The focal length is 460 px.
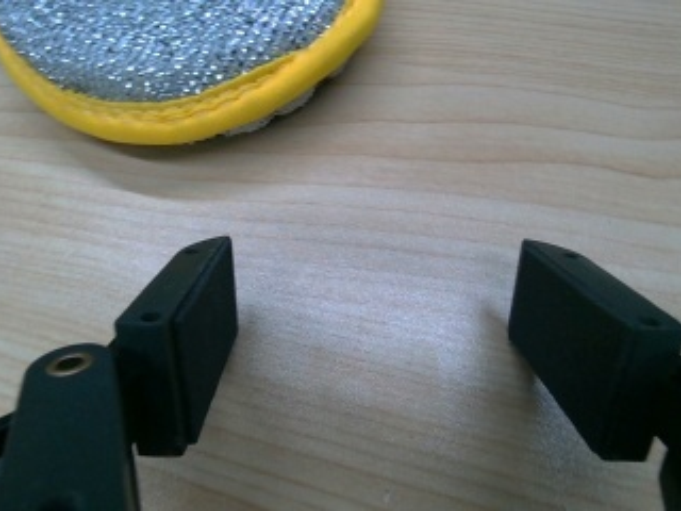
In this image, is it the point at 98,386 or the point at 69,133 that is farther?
the point at 69,133

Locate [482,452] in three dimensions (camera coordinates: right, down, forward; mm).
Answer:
(31, 43, 101)

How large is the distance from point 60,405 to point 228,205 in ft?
0.262

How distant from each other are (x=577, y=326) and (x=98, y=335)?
0.104 metres

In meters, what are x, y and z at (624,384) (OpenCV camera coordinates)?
(0.041, 0.019, 0.067)

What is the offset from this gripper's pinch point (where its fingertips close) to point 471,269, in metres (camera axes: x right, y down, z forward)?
(0.027, -0.003, 0.009)

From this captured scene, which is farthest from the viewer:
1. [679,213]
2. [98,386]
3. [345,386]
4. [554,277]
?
[679,213]

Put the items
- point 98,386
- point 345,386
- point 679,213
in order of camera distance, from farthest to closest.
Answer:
point 679,213 > point 345,386 > point 98,386

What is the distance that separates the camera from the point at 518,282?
0.302 ft

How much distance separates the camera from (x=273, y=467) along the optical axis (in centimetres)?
9.8

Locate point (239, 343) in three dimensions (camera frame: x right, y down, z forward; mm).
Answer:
(-24, 21, 111)

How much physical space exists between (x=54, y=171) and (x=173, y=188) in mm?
36

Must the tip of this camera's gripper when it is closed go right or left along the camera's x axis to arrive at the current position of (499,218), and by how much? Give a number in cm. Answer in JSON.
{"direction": "right", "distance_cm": 3.6}

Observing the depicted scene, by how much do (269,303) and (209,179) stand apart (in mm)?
42

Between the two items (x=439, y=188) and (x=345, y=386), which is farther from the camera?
(x=439, y=188)

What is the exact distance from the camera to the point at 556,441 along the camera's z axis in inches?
4.01

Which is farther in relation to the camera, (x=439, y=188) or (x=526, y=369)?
(x=439, y=188)

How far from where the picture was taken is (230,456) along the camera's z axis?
0.326 ft

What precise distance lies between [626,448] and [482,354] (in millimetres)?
42

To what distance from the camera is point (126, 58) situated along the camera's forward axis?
4.42 inches

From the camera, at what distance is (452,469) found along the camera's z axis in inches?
3.90

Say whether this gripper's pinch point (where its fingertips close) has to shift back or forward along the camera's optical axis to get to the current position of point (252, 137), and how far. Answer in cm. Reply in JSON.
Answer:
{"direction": "forward", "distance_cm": 2.5}

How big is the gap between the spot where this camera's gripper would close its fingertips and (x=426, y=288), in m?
0.016

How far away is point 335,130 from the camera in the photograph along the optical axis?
0.140m

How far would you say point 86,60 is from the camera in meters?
0.112

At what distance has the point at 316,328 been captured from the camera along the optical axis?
0.371ft
